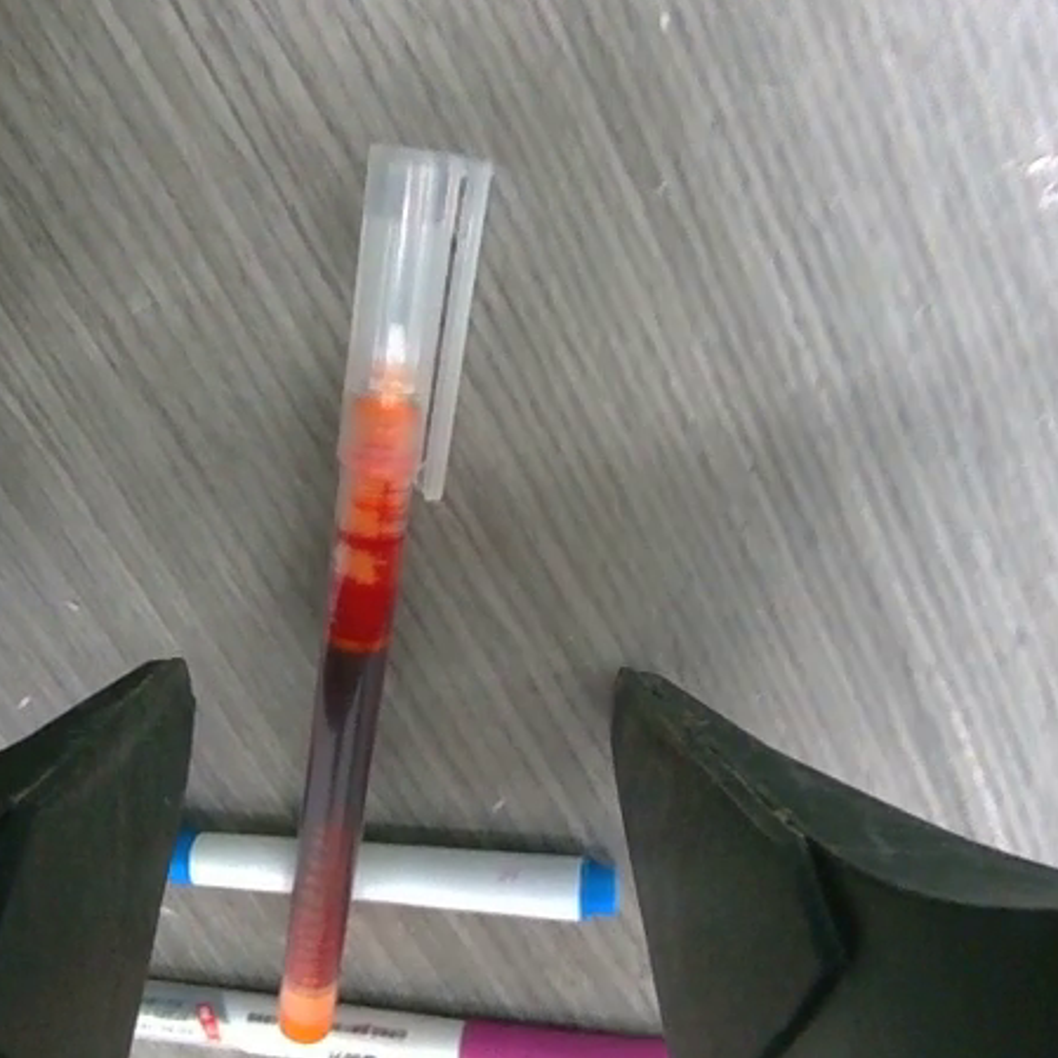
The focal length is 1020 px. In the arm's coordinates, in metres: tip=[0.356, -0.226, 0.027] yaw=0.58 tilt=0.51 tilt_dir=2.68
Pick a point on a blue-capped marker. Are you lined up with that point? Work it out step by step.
Blue-capped marker: at (538, 887)
Spot straight below the gripper: (395, 685)
Offset right in the image ≈ 0.022 m
Offset up in the image ≈ -0.036 m
Image right, in the arm's axes = (cos(yaw), sin(yaw)) = (cos(0.58), sin(0.58)) = (0.836, 0.548)
Image up, in the arm's axes = (-sin(yaw), cos(yaw)) = (-0.548, 0.836)
Move = offset right * image right + offset up * image up = 0.022 * (0.836, 0.548) + (-0.036) * (-0.548, 0.836) = (0.038, -0.018) m
Goal = tip + move = (0.356, -0.226) + (0.038, -0.018) = (0.394, -0.244) m
Length of the move = sqrt(0.038^2 + (-0.018)^2) = 0.042 m
Lined up (within 0.02 m)? 0.042 >= 0.02, so no
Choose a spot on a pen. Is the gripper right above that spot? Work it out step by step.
Pen: at (427, 187)
Spot straight below the gripper: (395, 685)
Offset right in the image ≈ 0.002 m
Offset up in the image ≈ 0.069 m
Image right, in the arm's axes = (cos(yaw), sin(yaw)) = (cos(0.58), sin(0.58)) = (0.836, 0.548)
Image up, in the arm's axes = (-sin(yaw), cos(yaw)) = (-0.548, 0.836)
Move = offset right * image right + offset up * image up = 0.002 * (0.836, 0.548) + 0.069 * (-0.548, 0.836) = (-0.036, 0.059) m
Goal = tip + move = (0.356, -0.226) + (-0.036, 0.059) = (0.320, -0.167) m
Length of the move = sqrt((-0.036)^2 + 0.059^2) = 0.069 m
Lined up (within 0.02 m)? 0.069 >= 0.02, so no
